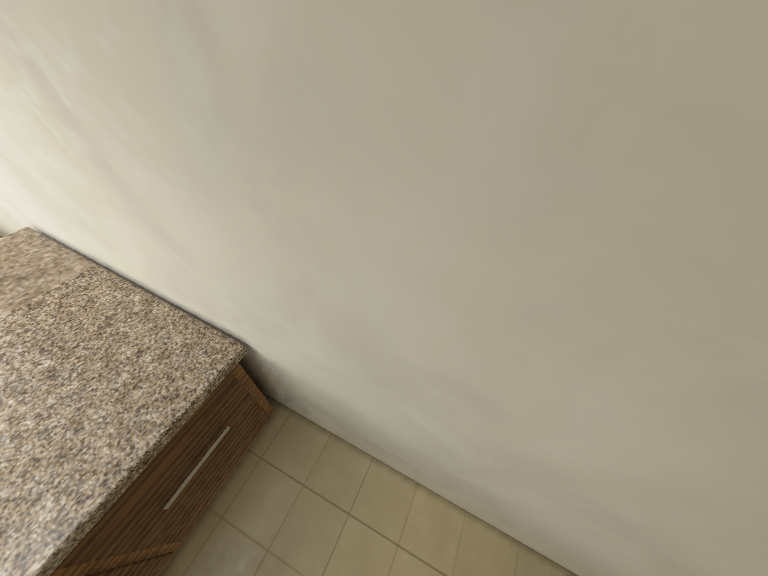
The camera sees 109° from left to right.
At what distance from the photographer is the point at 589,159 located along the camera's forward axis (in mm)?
214

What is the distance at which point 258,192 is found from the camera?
1.368 feet

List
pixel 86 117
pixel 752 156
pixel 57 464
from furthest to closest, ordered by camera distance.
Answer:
pixel 57 464, pixel 86 117, pixel 752 156

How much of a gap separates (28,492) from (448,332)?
1.235 metres

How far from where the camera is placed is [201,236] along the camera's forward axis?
607 mm

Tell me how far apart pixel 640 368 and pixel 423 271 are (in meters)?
0.290

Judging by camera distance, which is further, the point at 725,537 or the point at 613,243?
the point at 725,537

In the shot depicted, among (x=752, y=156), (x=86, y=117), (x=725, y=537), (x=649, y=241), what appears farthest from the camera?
(x=725, y=537)

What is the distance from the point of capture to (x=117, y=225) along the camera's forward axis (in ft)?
2.617

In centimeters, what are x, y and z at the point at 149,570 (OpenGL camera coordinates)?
(-101.6, -122.4, -117.9)

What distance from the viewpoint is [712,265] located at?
0.746ft

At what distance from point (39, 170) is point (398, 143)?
1113mm

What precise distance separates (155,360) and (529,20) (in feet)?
4.367

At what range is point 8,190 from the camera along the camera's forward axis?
106.6cm

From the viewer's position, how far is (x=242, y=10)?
0.249 m

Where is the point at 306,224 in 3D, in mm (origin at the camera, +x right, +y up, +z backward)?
(-120, 98, -420)

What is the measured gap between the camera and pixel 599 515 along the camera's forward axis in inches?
28.56

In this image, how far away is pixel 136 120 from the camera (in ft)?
1.394

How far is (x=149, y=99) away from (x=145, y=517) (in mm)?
1400

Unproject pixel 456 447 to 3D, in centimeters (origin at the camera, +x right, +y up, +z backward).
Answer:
(22.7, -50.0, -85.3)

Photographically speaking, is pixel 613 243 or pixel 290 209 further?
pixel 290 209

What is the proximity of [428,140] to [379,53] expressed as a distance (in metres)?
0.078

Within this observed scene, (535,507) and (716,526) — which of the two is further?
(535,507)
